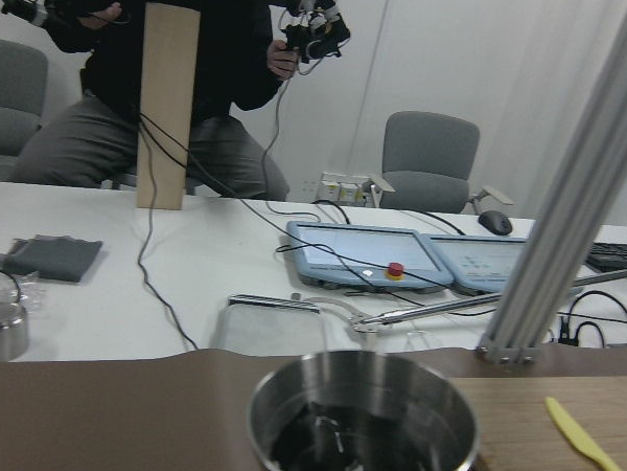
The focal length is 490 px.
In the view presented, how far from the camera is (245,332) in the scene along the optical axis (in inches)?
25.35

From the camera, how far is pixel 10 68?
5.812 ft

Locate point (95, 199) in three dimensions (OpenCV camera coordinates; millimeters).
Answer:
(-454, -75, 1009)

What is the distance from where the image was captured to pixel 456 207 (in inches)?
82.66

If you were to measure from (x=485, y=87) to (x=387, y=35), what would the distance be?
0.64 metres

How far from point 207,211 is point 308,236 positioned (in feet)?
0.80

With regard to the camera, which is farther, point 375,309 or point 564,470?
point 375,309

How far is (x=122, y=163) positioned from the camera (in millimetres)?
1231

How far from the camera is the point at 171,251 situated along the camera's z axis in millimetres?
872

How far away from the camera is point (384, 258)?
0.94 meters

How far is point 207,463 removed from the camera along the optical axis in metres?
0.38

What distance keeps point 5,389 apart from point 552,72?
2666 mm

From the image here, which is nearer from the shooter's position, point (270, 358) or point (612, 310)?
point (270, 358)

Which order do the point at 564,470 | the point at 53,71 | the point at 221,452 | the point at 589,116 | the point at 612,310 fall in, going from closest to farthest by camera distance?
the point at 221,452 → the point at 564,470 → the point at 589,116 → the point at 612,310 → the point at 53,71

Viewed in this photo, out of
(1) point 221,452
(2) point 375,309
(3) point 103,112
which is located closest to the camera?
(1) point 221,452

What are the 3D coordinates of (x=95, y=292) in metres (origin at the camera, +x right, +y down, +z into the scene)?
(-0.325, 0.085, 0.722)

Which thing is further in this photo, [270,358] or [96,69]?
[96,69]

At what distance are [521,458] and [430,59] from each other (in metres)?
2.28

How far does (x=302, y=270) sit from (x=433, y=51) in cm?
192.0

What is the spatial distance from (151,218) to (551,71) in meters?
2.25

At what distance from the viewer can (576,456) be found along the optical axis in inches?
17.11

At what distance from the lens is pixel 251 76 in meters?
1.31

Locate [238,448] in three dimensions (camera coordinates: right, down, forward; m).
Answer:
(-0.061, 0.174, 0.396)
